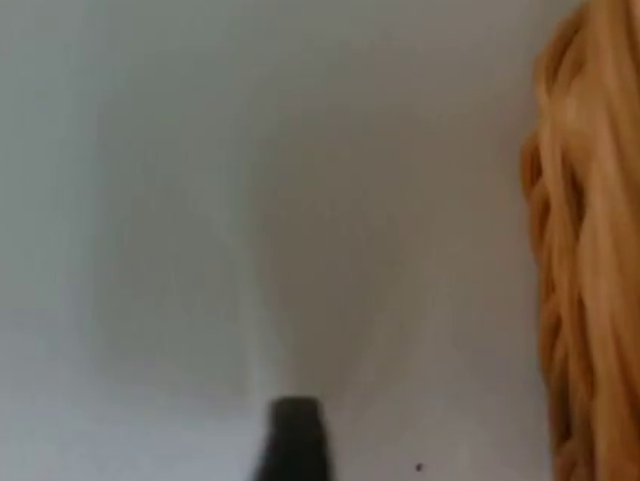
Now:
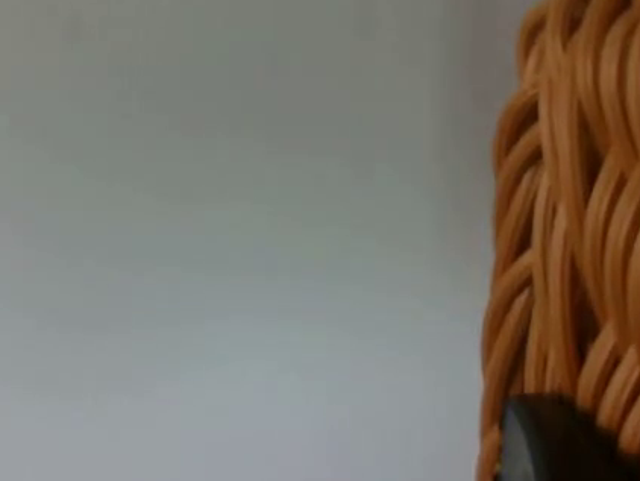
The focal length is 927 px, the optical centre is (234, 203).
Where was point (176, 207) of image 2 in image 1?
out of view
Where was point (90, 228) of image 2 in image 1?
out of view
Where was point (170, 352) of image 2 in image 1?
out of view
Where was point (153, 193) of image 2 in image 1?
out of view
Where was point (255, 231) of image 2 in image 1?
out of view
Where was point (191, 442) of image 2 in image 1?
out of view
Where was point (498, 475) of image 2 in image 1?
on the gripper
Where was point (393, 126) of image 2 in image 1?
out of view
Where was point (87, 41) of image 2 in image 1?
out of view
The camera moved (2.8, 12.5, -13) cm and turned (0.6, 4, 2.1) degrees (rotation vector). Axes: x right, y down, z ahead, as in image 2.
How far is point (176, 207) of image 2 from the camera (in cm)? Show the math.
Match in image 1: out of view, so can't triangulate
Estimated depth: about 29.7 cm
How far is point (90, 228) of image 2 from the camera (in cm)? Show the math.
Match in image 1: out of view, so can't triangulate
Estimated depth: about 29.1 cm
